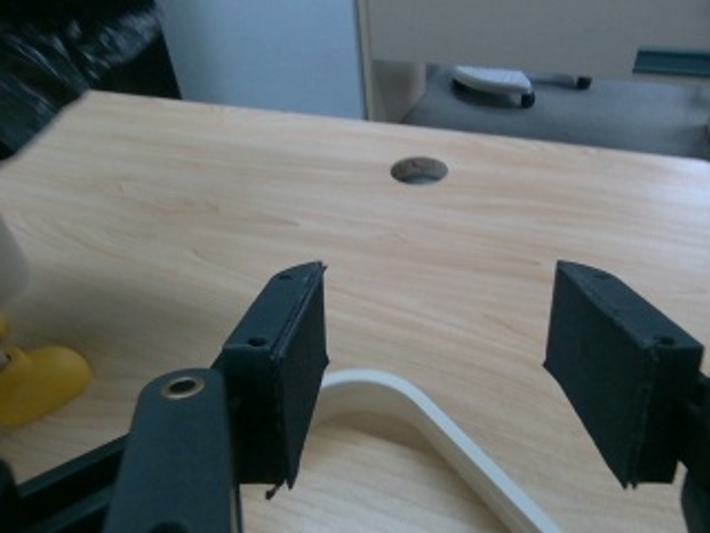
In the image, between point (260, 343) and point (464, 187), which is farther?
point (464, 187)

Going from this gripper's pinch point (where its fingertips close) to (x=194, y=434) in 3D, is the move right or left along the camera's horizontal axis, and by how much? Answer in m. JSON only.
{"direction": "left", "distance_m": 0.038}

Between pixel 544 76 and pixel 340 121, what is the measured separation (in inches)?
74.84

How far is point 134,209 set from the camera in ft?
1.320

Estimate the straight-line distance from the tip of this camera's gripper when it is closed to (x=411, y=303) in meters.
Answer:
0.181

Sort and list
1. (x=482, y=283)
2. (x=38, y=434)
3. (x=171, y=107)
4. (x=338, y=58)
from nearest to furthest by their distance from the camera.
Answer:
1. (x=38, y=434)
2. (x=482, y=283)
3. (x=171, y=107)
4. (x=338, y=58)

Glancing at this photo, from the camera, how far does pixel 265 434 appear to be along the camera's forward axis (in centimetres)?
7.3

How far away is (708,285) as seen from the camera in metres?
0.276

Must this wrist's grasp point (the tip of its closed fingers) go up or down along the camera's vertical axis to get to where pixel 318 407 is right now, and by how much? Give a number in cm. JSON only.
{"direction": "down", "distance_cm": 5.8}

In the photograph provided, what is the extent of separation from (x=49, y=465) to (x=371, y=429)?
0.486 ft

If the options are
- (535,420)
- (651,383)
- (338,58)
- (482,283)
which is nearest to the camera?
(651,383)

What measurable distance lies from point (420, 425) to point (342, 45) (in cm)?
150.4

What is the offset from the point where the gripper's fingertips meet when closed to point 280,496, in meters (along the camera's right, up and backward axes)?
(-0.050, -0.092, -0.098)

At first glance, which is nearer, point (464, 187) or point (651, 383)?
point (651, 383)

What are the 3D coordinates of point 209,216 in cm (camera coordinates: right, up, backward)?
(-11.2, 3.9, -38.5)

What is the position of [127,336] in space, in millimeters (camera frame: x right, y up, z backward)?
(-131, -41, -293)

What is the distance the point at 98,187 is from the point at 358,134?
236 mm

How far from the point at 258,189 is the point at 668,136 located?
1733mm

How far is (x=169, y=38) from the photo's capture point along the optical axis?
1.777 metres

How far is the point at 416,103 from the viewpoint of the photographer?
1.980 meters

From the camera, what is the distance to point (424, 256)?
323 millimetres

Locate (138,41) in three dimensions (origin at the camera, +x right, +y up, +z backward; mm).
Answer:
(-83, 87, -194)

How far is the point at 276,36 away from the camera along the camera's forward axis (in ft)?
5.219

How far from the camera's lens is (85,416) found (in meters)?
0.253

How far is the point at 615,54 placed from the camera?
3.957 ft

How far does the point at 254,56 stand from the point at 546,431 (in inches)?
67.50

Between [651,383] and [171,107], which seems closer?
[651,383]
